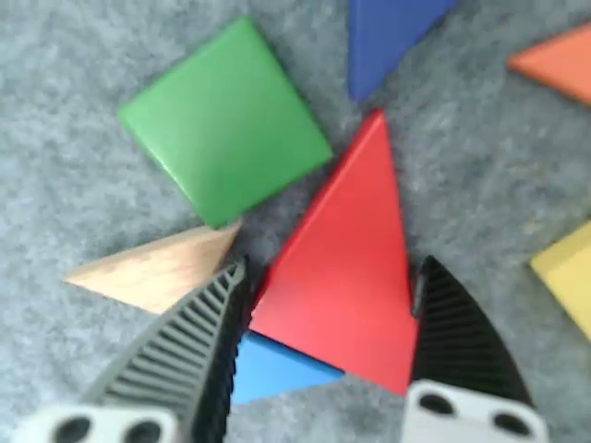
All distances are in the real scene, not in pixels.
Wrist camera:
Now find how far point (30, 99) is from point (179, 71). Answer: about 4.2 cm
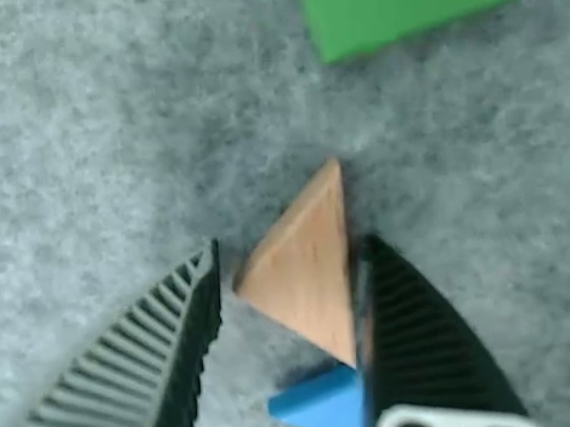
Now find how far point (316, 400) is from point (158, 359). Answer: about 4.9 cm
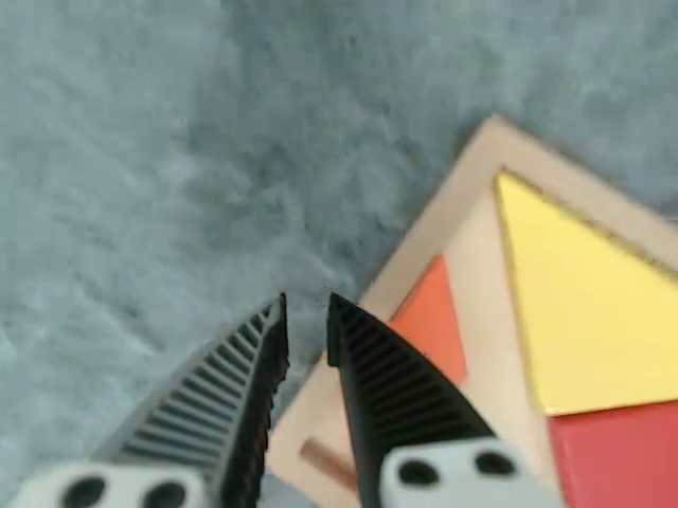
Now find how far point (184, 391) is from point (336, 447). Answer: about 7.3 cm
